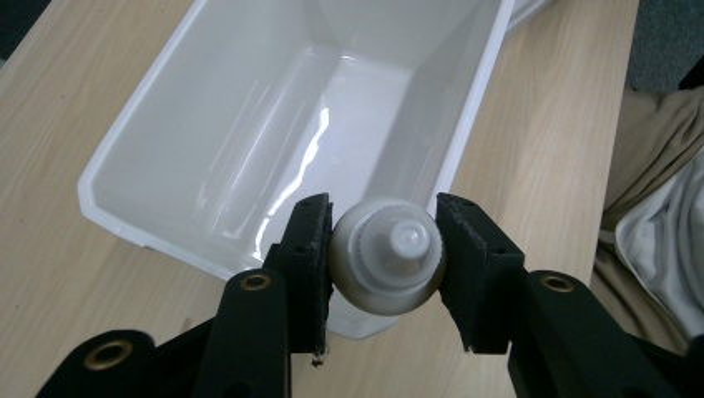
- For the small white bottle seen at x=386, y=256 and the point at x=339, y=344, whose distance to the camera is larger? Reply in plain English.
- I think the point at x=339, y=344.
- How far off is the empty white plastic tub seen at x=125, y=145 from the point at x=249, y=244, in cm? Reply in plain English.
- Close to 13.0cm.
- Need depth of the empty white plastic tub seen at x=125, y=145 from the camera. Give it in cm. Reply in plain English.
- The camera is 20.7cm from the empty white plastic tub seen at x=125, y=145.
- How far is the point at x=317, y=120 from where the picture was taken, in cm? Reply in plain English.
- Around 33.8cm.
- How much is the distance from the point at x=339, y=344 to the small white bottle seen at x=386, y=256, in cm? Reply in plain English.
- Around 22.4cm, point to point.
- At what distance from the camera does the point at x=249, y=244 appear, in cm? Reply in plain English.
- Roughly 30.7cm.
